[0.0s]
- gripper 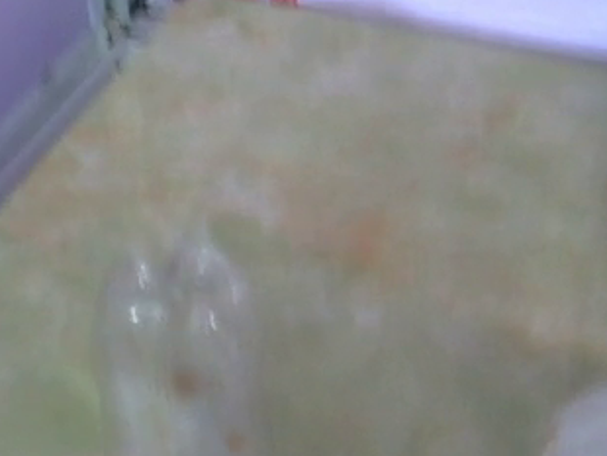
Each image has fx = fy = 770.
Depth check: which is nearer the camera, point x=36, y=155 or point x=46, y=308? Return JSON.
{"answer": "point x=46, y=308"}
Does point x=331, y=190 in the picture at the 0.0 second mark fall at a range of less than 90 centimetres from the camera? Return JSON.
{"answer": true}
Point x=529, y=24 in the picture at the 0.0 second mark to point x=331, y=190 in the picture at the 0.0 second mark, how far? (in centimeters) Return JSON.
{"answer_cm": 19.6}
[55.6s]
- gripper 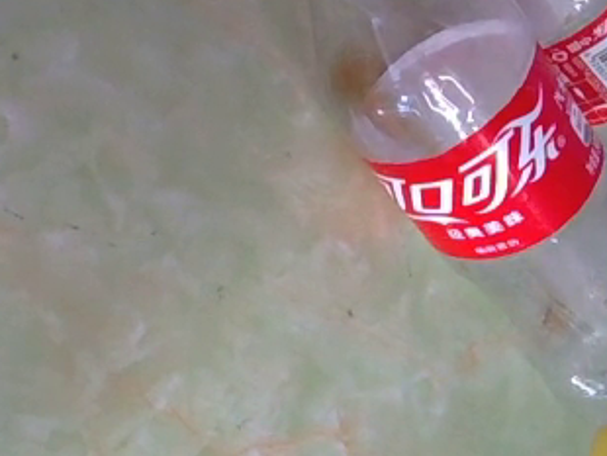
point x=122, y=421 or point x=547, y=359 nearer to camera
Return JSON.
{"answer": "point x=122, y=421"}
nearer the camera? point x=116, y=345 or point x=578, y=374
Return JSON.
{"answer": "point x=116, y=345"}
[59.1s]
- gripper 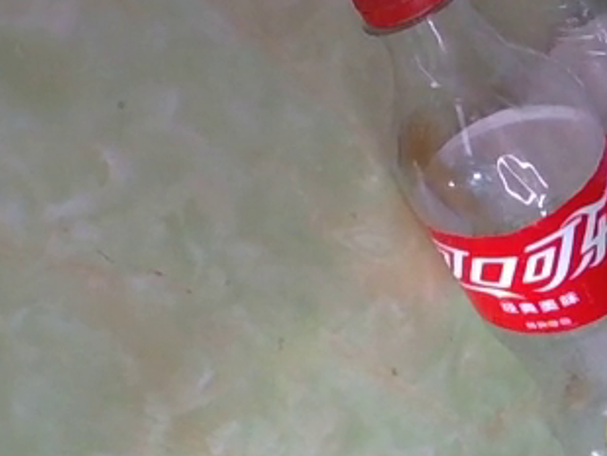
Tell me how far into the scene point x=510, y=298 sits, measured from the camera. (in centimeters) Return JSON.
{"answer_cm": 24.9}
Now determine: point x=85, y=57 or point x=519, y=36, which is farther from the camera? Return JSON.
{"answer": "point x=519, y=36"}
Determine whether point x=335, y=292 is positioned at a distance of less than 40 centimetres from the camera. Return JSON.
{"answer": true}
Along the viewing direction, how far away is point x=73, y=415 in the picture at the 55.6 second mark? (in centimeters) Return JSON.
{"answer_cm": 20.4}
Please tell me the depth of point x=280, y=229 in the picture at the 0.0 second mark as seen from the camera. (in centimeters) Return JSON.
{"answer_cm": 36.2}
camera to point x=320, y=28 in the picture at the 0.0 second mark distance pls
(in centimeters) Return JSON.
{"answer_cm": 49.2}
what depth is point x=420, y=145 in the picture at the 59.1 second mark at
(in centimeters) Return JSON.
{"answer_cm": 24.1}
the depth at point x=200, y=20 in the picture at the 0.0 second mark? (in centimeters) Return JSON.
{"answer_cm": 49.2}
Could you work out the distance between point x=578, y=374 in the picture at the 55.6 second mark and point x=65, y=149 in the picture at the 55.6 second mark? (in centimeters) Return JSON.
{"answer_cm": 20.0}
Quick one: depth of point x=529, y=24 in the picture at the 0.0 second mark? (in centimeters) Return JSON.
{"answer_cm": 48.6}
